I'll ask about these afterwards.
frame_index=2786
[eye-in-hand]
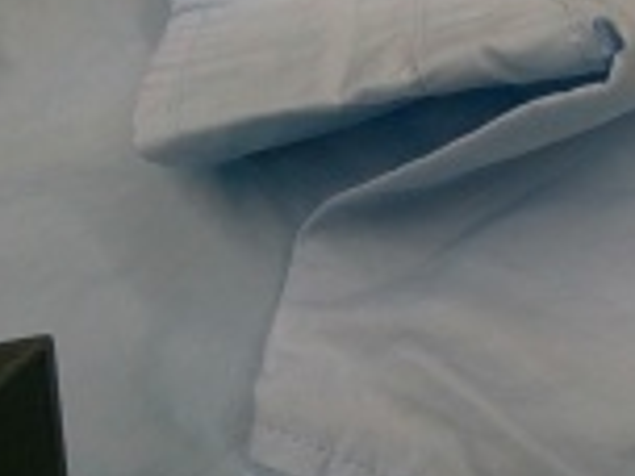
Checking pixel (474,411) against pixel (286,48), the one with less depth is pixel (474,411).
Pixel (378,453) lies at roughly 14cm from the camera.
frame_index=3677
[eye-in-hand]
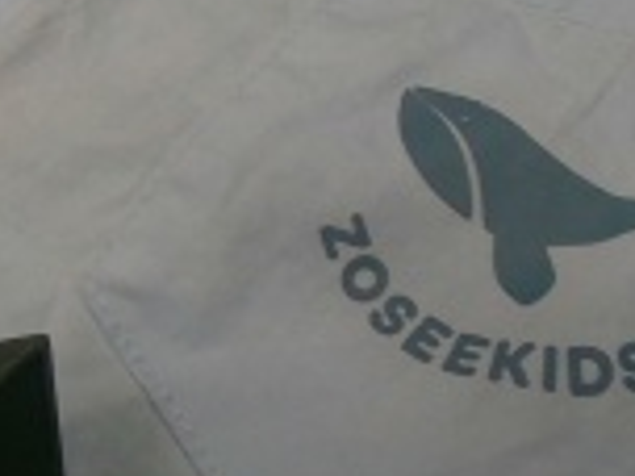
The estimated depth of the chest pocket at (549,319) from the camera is 10cm.
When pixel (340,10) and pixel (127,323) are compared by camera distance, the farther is pixel (340,10).
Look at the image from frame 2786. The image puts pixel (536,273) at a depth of 16cm.
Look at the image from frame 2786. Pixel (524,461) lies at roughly 14cm from the camera.
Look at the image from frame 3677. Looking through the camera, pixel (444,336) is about 10cm away.
